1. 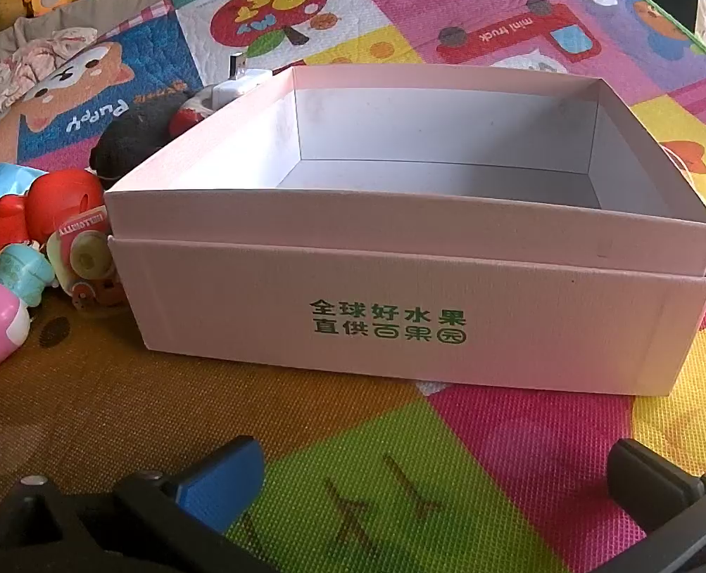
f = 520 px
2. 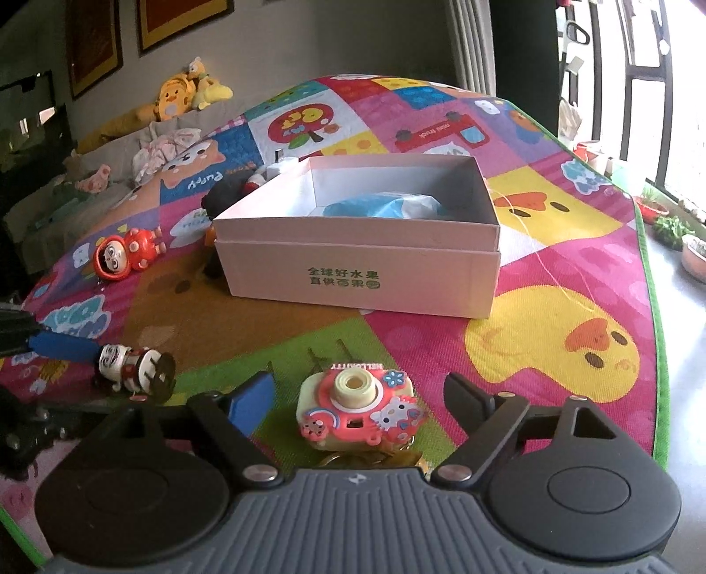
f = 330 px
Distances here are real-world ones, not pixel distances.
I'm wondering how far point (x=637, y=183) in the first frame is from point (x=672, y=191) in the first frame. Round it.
I'd say 4 centimeters.
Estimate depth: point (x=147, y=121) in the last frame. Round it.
Looks like 132 centimeters.
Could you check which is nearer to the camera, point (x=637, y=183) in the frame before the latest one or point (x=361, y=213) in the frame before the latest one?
Point (x=361, y=213) in the frame before the latest one is closer.
